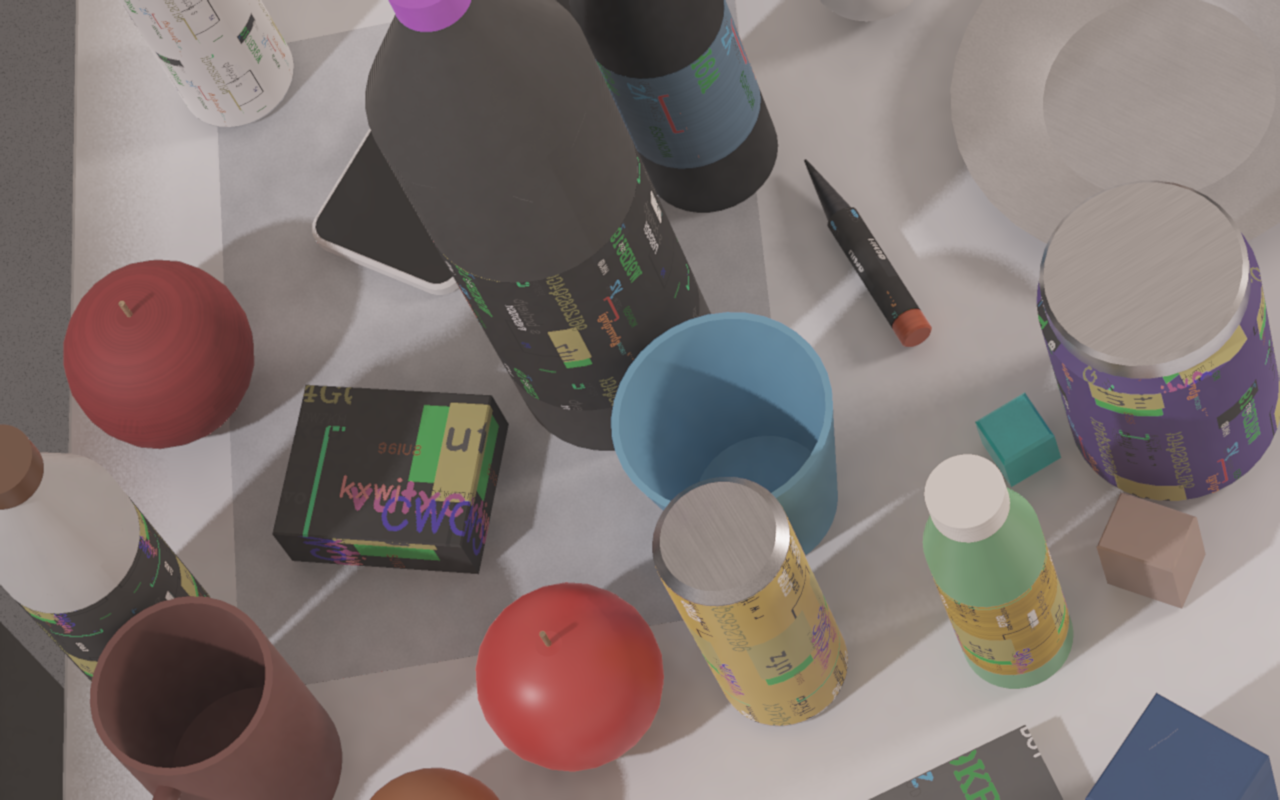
I'm wondering how far the jar at x=1159, y=340 is from the marker at x=871, y=264. (in m) A rough figure will do. Tell me briefly.
Answer: Close to 0.2 m.
Using depth, how far is the can at x=750, y=600 from the spot at x=1046, y=426 (m)? A rough figure will do. Tell me briefly.
Answer: 0.2 m or so.
Is distance camera to the can at x=750, y=600 smaller than 3 m? Answer yes or no.
Answer: yes
Estimate depth: the cube at x=1018, y=439. (in m) A rough figure will do. Tell me briefly.
Answer: The cube at x=1018, y=439 sits about 1.6 m away.
Tell me how far into the scene the spot at x=437, y=333 sits, measured from the camera. (in m) A rough figure will do. Tell me briefly.
Answer: Somewhere near 1.7 m.
Quick one: the spot at x=218, y=413 or the spot at x=51, y=683, which is farther out from the camera? Tell me briefly.
Answer: The spot at x=51, y=683 is deeper.
The marker at x=871, y=264 — depth (m)? A rough figure will do. Tell me briefly.
Answer: It's 1.6 m away.
Judging from the image, how far is the spot at x=453, y=755 from the cube at x=1018, y=439 (m)? A rough figure will do. Tell me briefly.
Answer: ~0.3 m
